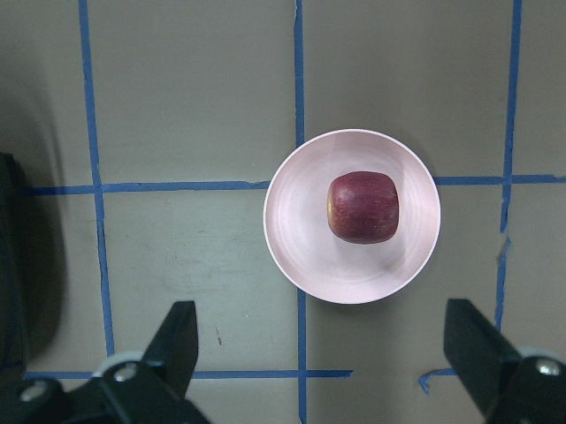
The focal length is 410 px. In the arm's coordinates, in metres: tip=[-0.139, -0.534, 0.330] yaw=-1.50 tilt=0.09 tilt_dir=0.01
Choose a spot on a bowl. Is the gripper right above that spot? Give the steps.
Bowl: at (339, 271)
Going straight down, the gripper lands at: (305, 211)
Gap right in the image ≈ 0.040 m
Gap up in the image ≈ -0.072 m
Image right, in the arm's axes = (cos(yaw), sin(yaw)) = (cos(-1.50), sin(-1.50)) = (0.071, -0.997)
Image up, in the arm's axes = (-sin(yaw), cos(yaw)) = (0.997, 0.071)
Move = gap right × image right + gap up × image up = 0.040 × (0.071, -0.997) + (-0.072) × (0.997, 0.071) = (-0.069, -0.045) m
Target = tip + move = (-0.139, -0.534) + (-0.069, -0.045) = (-0.208, -0.579) m
Length of the move = √((-0.069)² + (-0.045)²) = 0.082 m
Lined up (within 0.02 m)? 0.082 ≥ 0.02, so no
